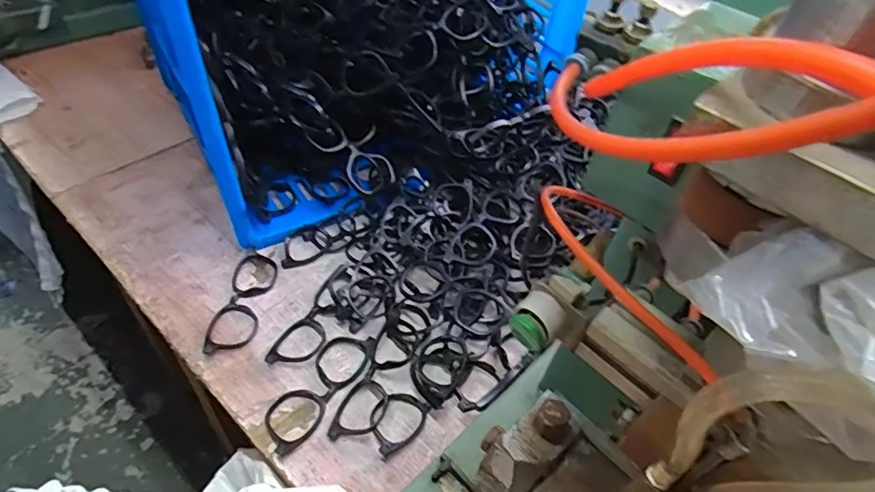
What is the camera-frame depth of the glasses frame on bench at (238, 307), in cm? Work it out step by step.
Opposite edges: (258, 253), (210, 355)
Real size parallel to the image plane: about 12.5 cm
Size in the image = sqrt((258 - 210)^2 + (355 - 253)^2) = 113 px
Focal length: about 520 px
Distance = focal length * real size / size in the image = 520 * 12.5 / 113 = 57.5 cm
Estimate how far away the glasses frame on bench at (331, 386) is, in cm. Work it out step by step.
Opposite edges: (374, 339), (275, 451)
Real size parallel to the image plane: about 14.7 cm
Size in the image = sqrt((374 - 275)^2 + (451 - 339)^2) = 149 px
Distance = focal length * real size / size in the image = 520 * 14.7 / 149 = 51.3 cm
